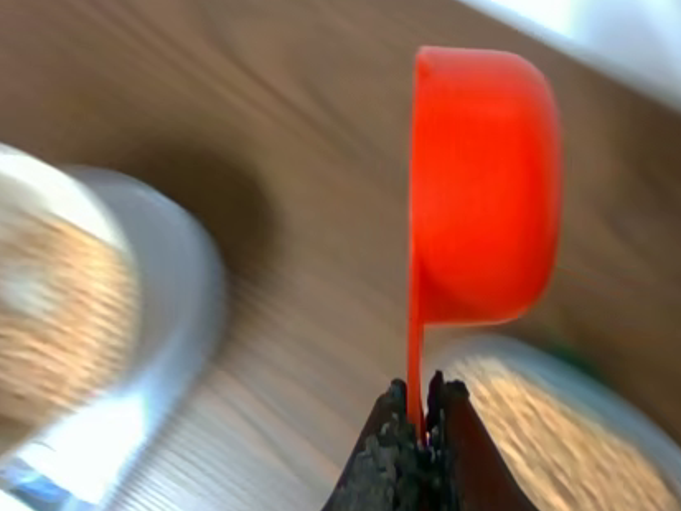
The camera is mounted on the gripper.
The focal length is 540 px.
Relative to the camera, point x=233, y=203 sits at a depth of 37.2 centimeters.
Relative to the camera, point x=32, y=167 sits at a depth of 33.1 centimeters.
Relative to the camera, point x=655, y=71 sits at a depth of 34.0 centimeters.
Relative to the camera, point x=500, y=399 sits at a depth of 29.0 centimeters.
